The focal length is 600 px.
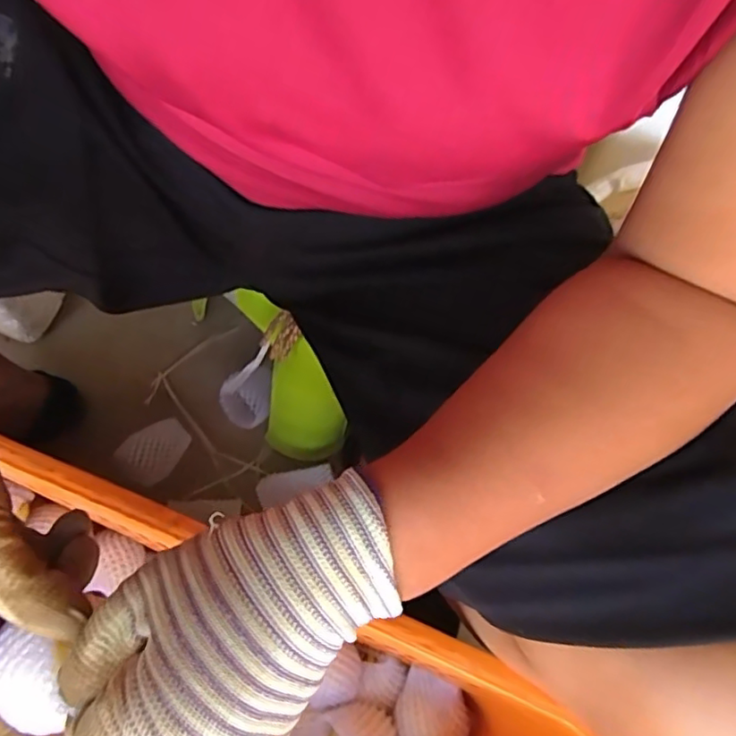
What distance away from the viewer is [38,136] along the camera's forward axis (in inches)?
13.92

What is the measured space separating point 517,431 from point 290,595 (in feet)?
0.361

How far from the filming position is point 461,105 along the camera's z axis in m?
0.228

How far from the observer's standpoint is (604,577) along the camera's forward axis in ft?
0.851

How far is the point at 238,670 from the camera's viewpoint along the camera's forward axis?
19.0 centimetres

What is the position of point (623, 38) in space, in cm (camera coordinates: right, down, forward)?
(7.7, -10.0, 20.6)

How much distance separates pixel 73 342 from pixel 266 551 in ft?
1.973

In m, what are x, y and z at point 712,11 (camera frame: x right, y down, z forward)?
(0.096, -0.099, 0.194)

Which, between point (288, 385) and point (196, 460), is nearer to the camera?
point (288, 385)

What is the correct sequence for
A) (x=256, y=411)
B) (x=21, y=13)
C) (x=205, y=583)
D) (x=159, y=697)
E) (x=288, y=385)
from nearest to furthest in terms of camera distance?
1. (x=159, y=697)
2. (x=205, y=583)
3. (x=21, y=13)
4. (x=288, y=385)
5. (x=256, y=411)

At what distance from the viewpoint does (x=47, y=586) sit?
8.62 inches

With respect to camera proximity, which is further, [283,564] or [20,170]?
[20,170]

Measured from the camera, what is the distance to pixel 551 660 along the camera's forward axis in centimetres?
29.1

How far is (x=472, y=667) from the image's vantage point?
0.339 m

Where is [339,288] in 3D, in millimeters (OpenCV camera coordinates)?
(-19, -48, 380)

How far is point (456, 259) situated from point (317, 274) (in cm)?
8.4

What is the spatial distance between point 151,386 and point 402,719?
44.8 centimetres

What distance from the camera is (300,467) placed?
68.5 centimetres

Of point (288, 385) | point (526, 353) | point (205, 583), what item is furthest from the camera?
point (288, 385)

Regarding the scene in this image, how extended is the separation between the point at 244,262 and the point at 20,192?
0.142 meters

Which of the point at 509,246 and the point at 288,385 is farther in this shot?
the point at 288,385

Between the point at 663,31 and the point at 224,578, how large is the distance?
0.222 meters

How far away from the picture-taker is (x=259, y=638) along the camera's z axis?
7.75 inches
